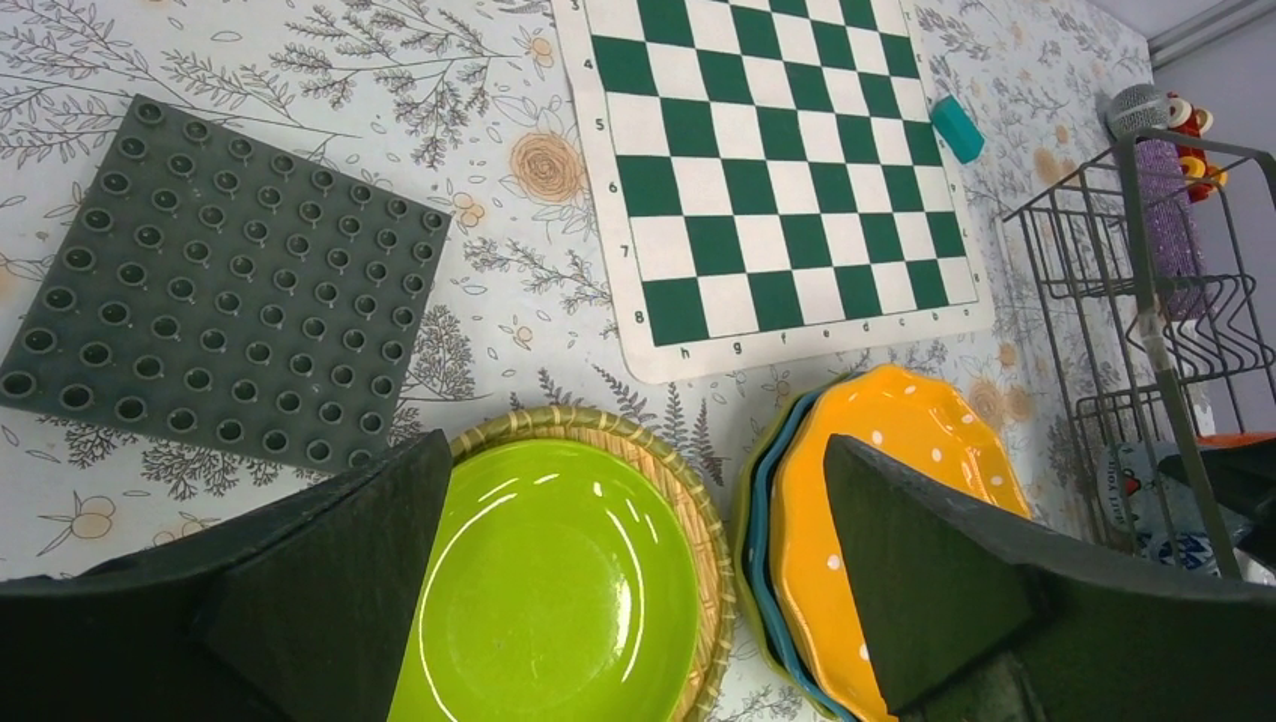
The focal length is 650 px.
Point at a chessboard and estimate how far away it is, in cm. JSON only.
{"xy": [790, 251], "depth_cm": 41.3}
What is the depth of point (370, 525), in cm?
10.8
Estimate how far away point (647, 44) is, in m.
0.39
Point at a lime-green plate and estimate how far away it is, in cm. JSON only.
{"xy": [555, 620], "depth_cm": 28.7}
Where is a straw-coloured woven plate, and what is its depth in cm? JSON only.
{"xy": [592, 427], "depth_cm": 30.3}
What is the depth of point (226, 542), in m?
0.08
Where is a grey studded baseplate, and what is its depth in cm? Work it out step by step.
Pixel: (218, 331)
Edges: (180, 440), (291, 154)
Apparent size = sqrt((291 - 180)^2 + (440 - 154)^2) = 307 px
True size: about 12.5 cm
Distance from the camera = focal length * true size / apparent size = 650 * 12.5 / 307 = 26.5 cm
